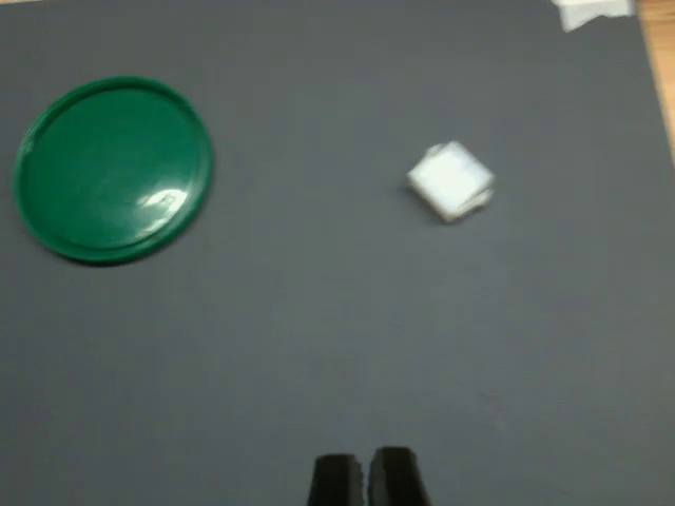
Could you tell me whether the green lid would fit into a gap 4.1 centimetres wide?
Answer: No.
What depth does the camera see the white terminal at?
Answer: That's 26.2 centimetres.
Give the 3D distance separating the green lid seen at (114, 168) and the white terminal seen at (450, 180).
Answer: roughly 14.9 centimetres
